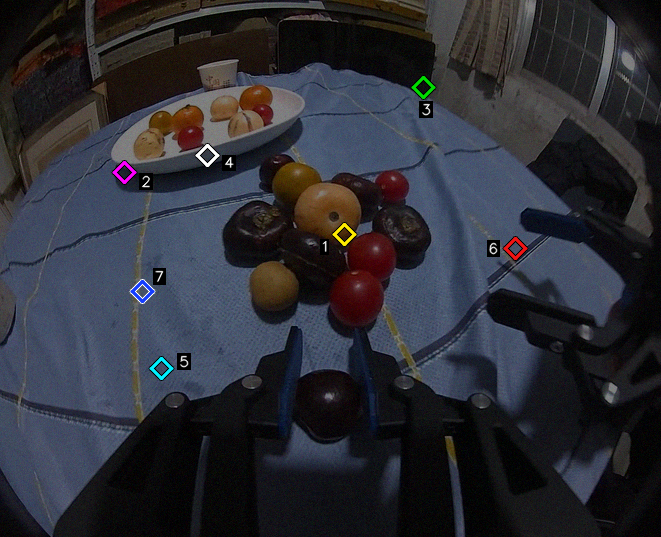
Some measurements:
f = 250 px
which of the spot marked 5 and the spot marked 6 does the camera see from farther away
The spot marked 6.

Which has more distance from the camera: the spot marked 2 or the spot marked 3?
The spot marked 3.

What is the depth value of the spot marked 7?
0.142 m.

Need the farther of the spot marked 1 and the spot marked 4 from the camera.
The spot marked 4.

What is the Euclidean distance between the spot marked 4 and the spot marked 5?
0.179 m.

